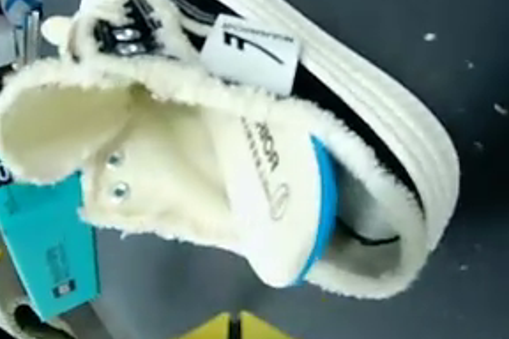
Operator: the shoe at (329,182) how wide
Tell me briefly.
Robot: Just about 118 millimeters.
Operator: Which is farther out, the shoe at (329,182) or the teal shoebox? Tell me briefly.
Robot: It's the teal shoebox.
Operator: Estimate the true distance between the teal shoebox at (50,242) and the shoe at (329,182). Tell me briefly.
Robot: Straight line: 528 millimeters.
